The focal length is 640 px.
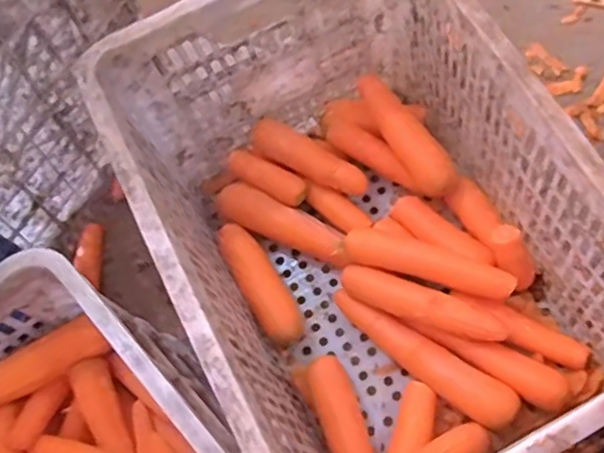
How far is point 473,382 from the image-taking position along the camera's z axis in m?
0.664

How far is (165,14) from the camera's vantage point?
643 mm

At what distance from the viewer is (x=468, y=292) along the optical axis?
0.685 m

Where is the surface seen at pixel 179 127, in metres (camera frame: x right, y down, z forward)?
(-0.136, -0.111, 0.765)

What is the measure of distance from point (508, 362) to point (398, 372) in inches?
5.07

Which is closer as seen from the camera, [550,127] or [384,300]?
[550,127]

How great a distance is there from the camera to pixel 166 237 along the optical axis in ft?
1.819

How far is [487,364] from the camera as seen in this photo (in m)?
0.667

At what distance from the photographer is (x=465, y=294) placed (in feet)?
2.256

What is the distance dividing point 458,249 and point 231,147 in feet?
1.027

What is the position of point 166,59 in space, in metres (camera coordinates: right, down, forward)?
(-0.133, -0.166, 0.684)

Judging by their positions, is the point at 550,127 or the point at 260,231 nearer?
the point at 550,127

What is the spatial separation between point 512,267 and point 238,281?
31.9 centimetres

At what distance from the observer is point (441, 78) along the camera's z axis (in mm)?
722

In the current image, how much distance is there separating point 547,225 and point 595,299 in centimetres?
8.9

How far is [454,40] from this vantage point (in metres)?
0.633

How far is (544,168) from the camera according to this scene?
0.566 meters

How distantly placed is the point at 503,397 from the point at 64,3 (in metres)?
0.619

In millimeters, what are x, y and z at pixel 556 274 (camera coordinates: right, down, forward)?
(276, 51, 661)

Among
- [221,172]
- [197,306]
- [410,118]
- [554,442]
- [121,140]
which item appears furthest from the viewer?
[221,172]

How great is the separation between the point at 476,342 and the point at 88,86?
18.01 inches

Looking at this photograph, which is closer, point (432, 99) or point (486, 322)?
point (486, 322)

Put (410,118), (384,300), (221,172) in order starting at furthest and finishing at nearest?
1. (221,172)
2. (410,118)
3. (384,300)
